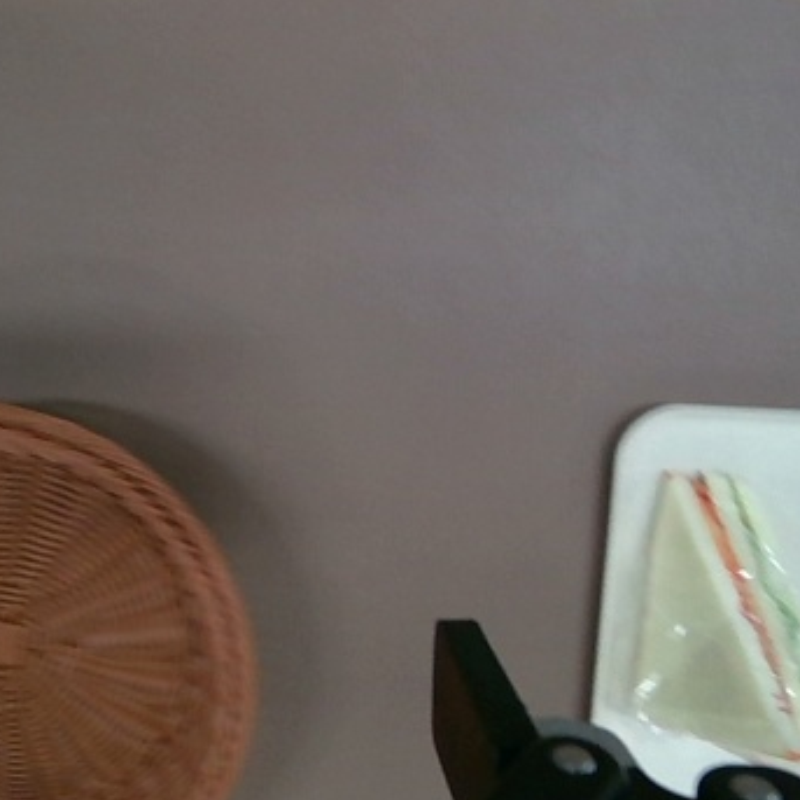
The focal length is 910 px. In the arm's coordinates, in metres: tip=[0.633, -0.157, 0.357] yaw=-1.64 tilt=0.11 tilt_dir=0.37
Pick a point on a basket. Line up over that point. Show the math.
Basket: pixel (1, 626)
Where the gripper would land: (293, 382)
Gap right in the picture ≈ -0.169 m
Gap up in the picture ≈ -0.138 m
Picture right, in the arm's axes = (cos(yaw), sin(yaw)) = (cos(-1.64), sin(-1.64)) = (-0.069, -0.998)
Picture up, in the arm's axes = (-sin(yaw), cos(yaw)) = (0.998, -0.069)
Move = gap right · picture right + gap up · picture up = -0.169 · (-0.069, -0.998) + (-0.138) · (0.998, -0.069) = (-0.126, 0.178) m
Target = tip + move = (0.633, -0.157) + (-0.126, 0.178) = (0.507, 0.021) m
Length of the move = √((-0.126)² + 0.178²) = 0.218 m
Lined up before the move (within 0.02 m)? 0.218 ≥ 0.02, so no
